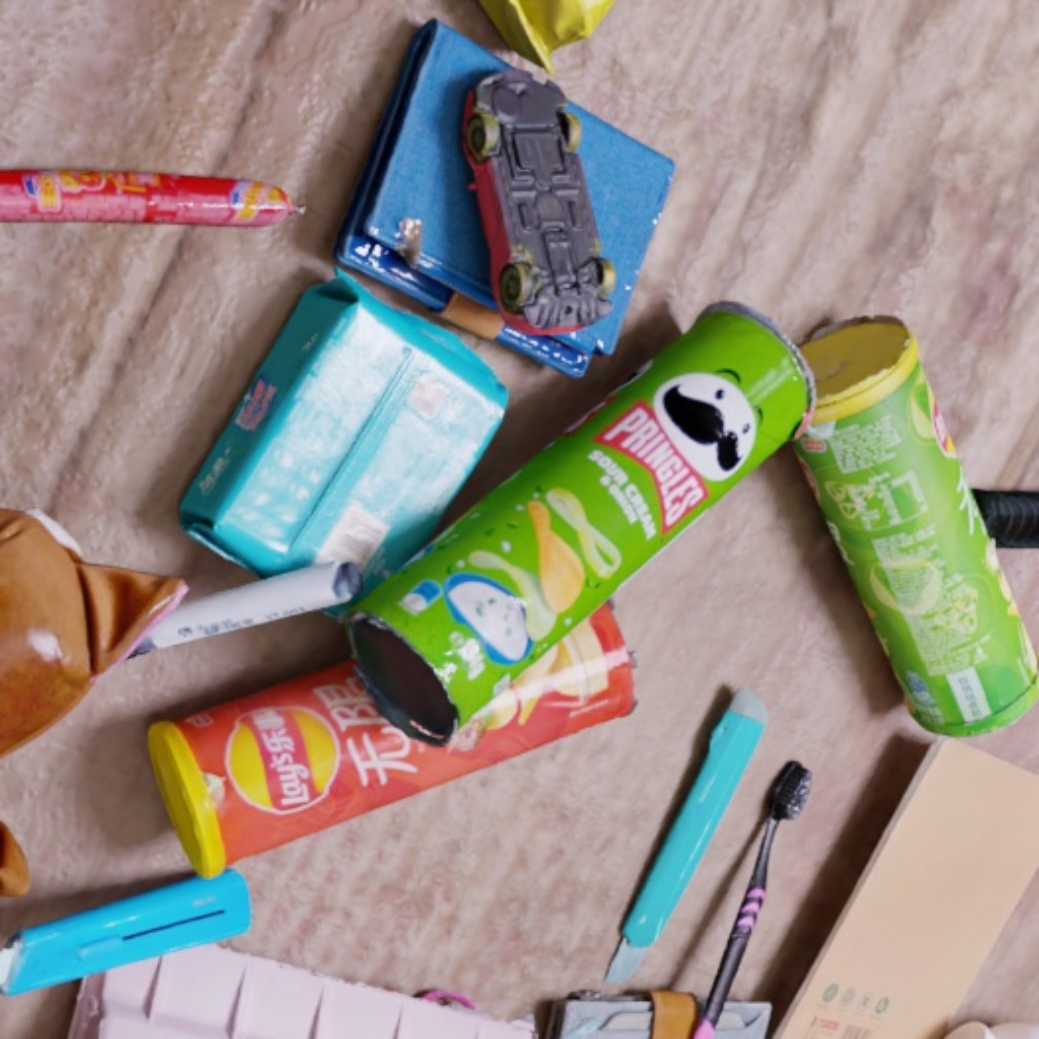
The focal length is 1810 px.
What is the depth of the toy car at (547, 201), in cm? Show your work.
Endpoints: (502, 70), (567, 332)
Physical size ~ 10.9 cm
Size in pixels = sqrt((567 - 502)**2 + (332 - 70)**2) = 270 px
Depth = focal length * physical size / size in pixels = 1810 * 10.9 / 270 = 73.1 cm
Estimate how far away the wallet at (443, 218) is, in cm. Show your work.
Endpoints: (377, 137), (640, 268)
Physical size ~ 12.4 cm
Size in pixels = sqrt((640 - 377)**2 + (268 - 137)**2) = 294 px
Depth = focal length * physical size / size in pixels = 1810 * 12.4 / 294 = 76.3 cm
